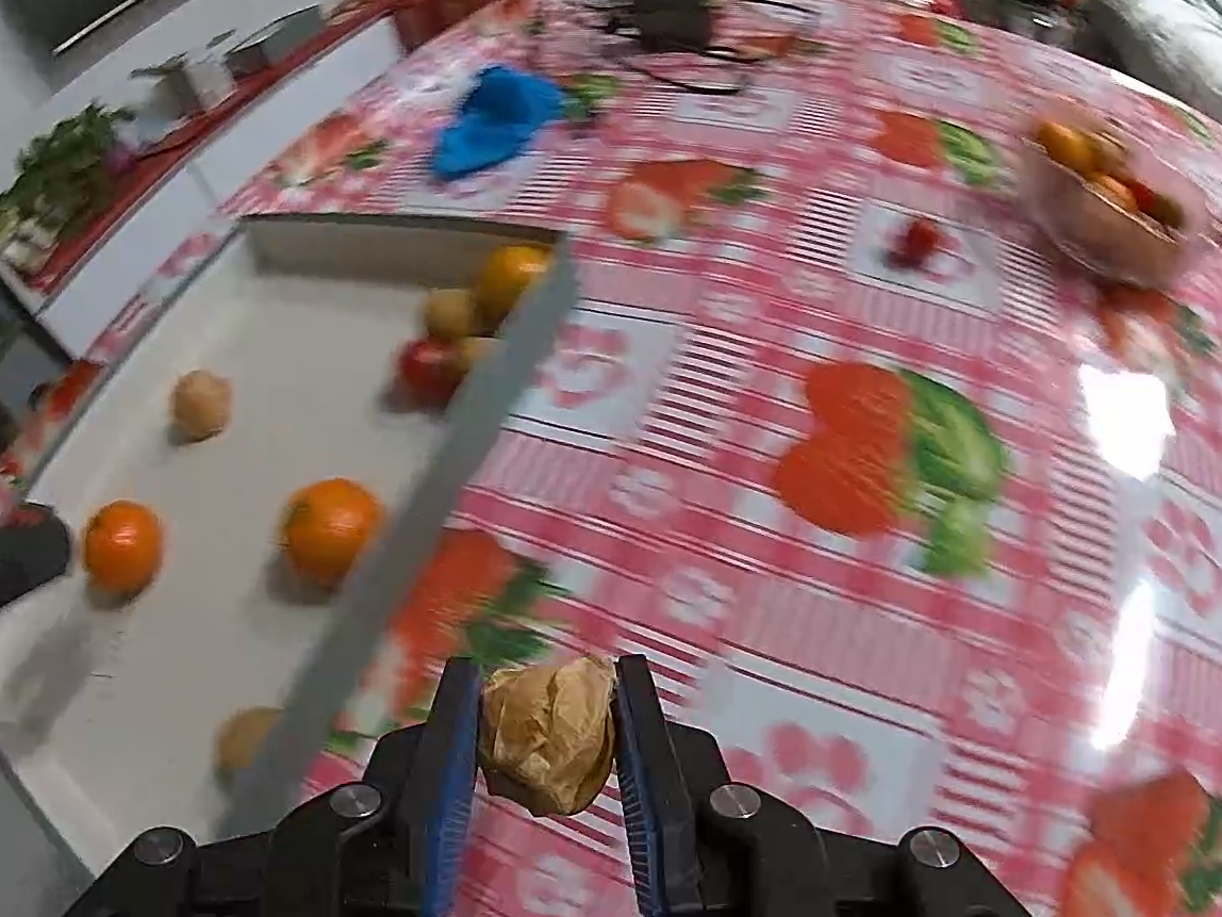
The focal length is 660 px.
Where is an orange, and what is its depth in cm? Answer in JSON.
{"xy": [329, 521], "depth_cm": 19.4}
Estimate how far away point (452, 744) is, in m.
0.086
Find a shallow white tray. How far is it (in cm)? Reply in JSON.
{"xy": [104, 708], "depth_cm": 20.7}
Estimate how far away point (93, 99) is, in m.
1.176
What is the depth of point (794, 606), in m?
0.182
